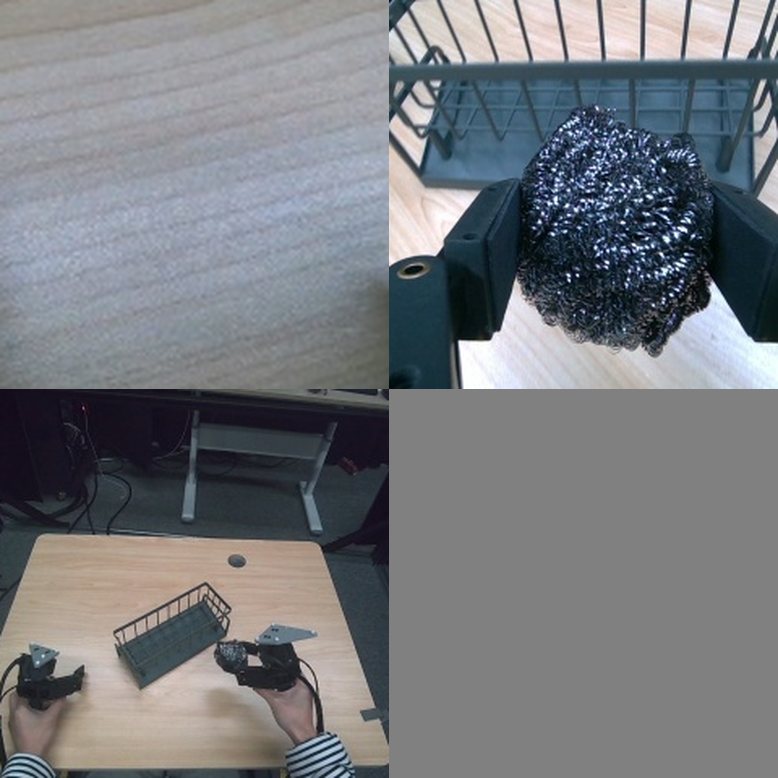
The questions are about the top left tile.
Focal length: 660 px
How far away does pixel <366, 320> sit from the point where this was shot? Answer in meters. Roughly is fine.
0.11 m
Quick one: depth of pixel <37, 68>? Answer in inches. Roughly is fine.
5 in
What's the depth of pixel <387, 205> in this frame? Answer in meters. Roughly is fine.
0.12 m
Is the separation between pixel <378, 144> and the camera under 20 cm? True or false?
true
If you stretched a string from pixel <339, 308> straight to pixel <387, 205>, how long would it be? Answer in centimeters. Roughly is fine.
2 cm
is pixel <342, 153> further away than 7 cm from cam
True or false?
true
